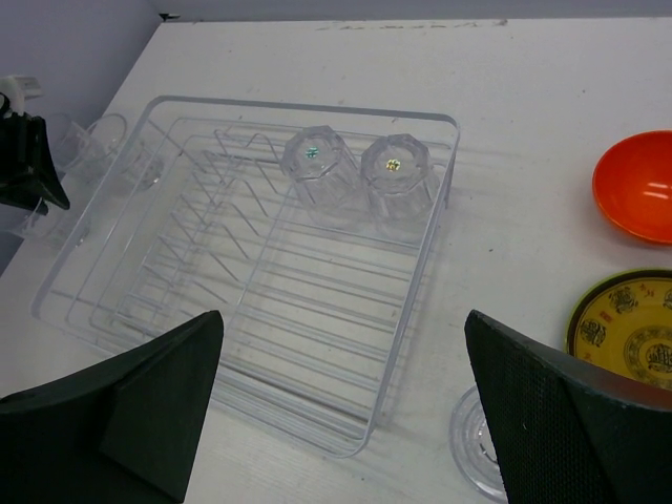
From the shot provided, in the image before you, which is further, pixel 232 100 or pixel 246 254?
pixel 232 100

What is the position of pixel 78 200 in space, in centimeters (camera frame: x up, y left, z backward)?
(9.6, 43.8, -67.2)

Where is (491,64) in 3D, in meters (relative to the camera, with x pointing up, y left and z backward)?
(0.249, -0.189, -0.526)

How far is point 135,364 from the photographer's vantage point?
95 millimetres

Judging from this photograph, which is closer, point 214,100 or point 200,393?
point 200,393

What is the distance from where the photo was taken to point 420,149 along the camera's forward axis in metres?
0.38

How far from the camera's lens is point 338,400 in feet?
1.38

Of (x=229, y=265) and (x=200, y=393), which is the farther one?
(x=229, y=265)

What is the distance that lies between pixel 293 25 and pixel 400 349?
561mm

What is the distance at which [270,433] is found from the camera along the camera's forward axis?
0.43m

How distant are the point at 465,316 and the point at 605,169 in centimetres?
18.9

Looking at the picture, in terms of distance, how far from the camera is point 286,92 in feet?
2.04

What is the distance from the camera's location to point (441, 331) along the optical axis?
416 mm

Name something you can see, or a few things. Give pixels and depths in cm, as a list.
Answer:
- yellow-patterned olive plate (630,331): 35.3 cm

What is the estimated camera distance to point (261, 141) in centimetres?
59.6

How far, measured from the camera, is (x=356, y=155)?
532 millimetres

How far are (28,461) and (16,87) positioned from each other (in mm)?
629

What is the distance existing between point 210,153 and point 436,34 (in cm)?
36.8
